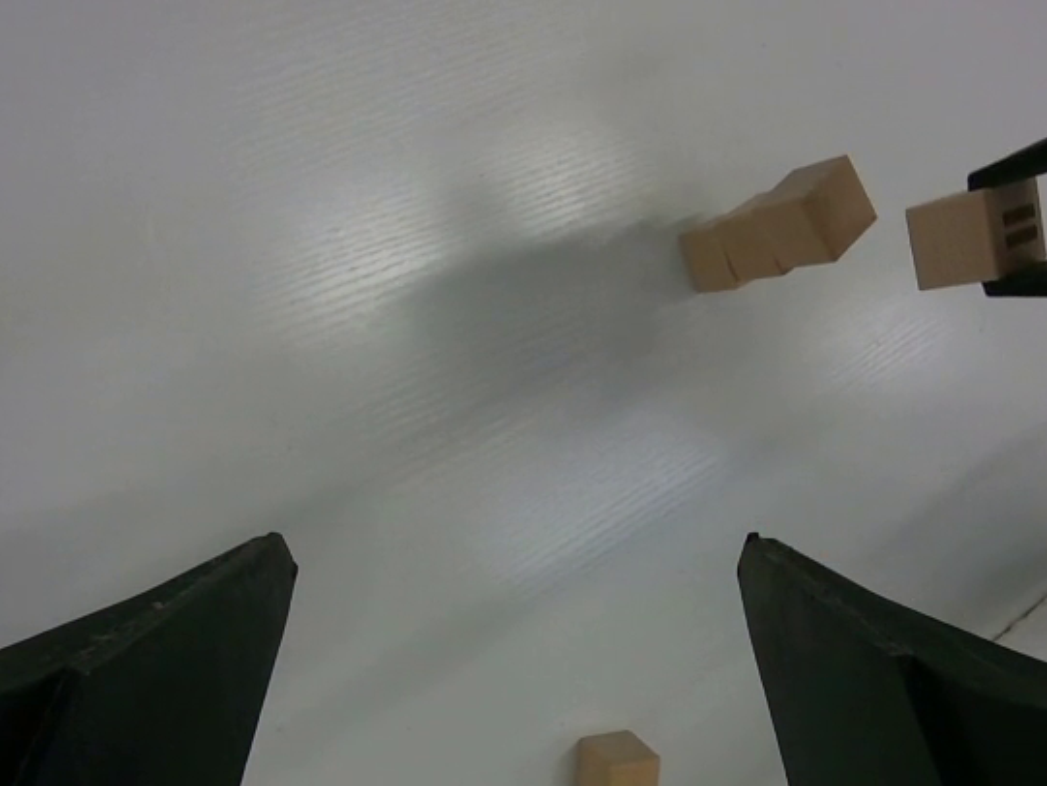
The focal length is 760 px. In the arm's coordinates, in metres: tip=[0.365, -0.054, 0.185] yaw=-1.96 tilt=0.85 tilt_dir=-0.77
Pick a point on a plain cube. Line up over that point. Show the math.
Plain cube: pixel (707, 266)
Going straight down, the gripper lands at: (355, 467)
Error right in the image ≈ 0.165 m
Error up in the image ≈ 0.089 m
Image right, in the arm's axes = (cos(yaw), sin(yaw)) = (cos(-1.96), sin(-1.96)) = (-0.379, -0.925)
Image up, in the arm's axes = (-sin(yaw), cos(yaw)) = (0.925, -0.379)
Move = error right · image right + error up · image up = 0.165 · (-0.379, -0.925) + 0.089 · (0.925, -0.379) = (0.020, -0.186) m
Goal = tip + move = (0.365, -0.054) + (0.020, -0.186) = (0.385, -0.240) m
Length of the move = √(0.020² + (-0.186)²) = 0.187 m
Already lined up (within 0.02 m)? 0.187 ≥ 0.02, so no
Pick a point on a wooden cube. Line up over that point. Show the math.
Wooden cube: pixel (618, 769)
Going straight down, the gripper lands at: (355, 467)
Error right in the image ≈ 0.115 m
Error up in the image ≈ -0.148 m
Image right, in the arm's axes = (cos(yaw), sin(yaw)) = (cos(-1.96), sin(-1.96)) = (-0.379, -0.925)
Image up, in the arm's axes = (-sin(yaw), cos(yaw)) = (0.925, -0.379)
Move = error right · image right + error up · image up = 0.115 · (-0.379, -0.925) + (-0.148) · (0.925, -0.379) = (-0.180, -0.050) m
Goal = tip + move = (0.365, -0.054) + (-0.180, -0.050) = (0.185, -0.104) m
Length of the move = √((-0.180)² + (-0.050)²) = 0.187 m
Already lined up (within 0.02 m)? 0.187 ≥ 0.02, so no
